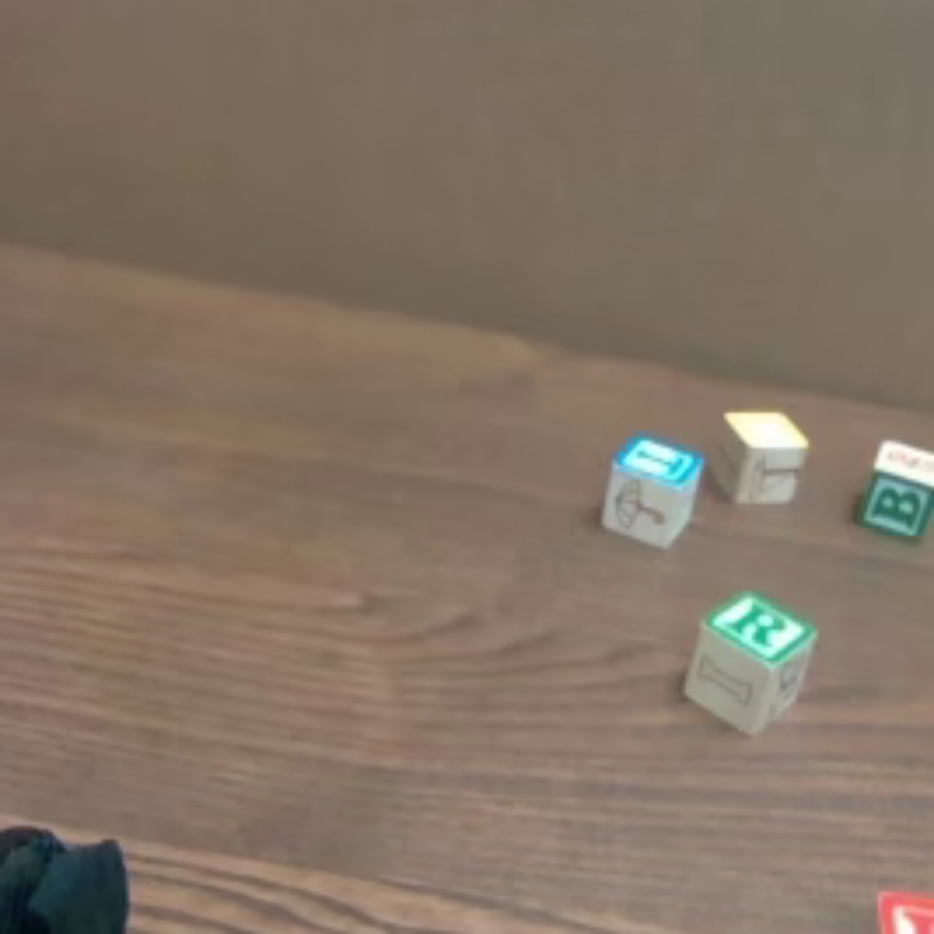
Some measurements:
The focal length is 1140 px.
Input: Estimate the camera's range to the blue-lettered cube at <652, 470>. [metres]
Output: approximately 0.450 m
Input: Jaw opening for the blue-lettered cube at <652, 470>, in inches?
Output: approximately 1.4 in
